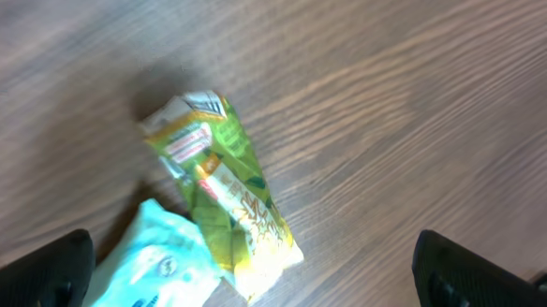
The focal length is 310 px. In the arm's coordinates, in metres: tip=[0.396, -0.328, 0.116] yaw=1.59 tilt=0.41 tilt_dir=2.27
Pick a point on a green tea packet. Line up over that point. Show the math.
Green tea packet: at (198, 138)
Going straight down, the gripper lands at: (204, 177)
Gap right in the picture ~ -0.002 m
Gap up in the picture ~ 0.019 m
Picture right, in the arm's axes = (cos(yaw), sin(yaw)) = (cos(1.59), sin(1.59)) = (-0.019, 1.000)
Picture up, in the arm's axes = (-sin(yaw), cos(yaw)) = (-1.000, -0.019)
Move = gap right * picture right + gap up * picture up = -0.002 * (-0.019, 1.000) + 0.019 * (-1.000, -0.019) = (-0.019, -0.002) m
New position = tip + move = (0.396, -0.328) + (-0.019, -0.002) = (0.377, -0.330) m
Length of the move = sqrt((-0.019)**2 + (-0.002)**2) = 0.019 m
Lined up before moving (within 0.02 m)? 0.019 < 0.02, so yes
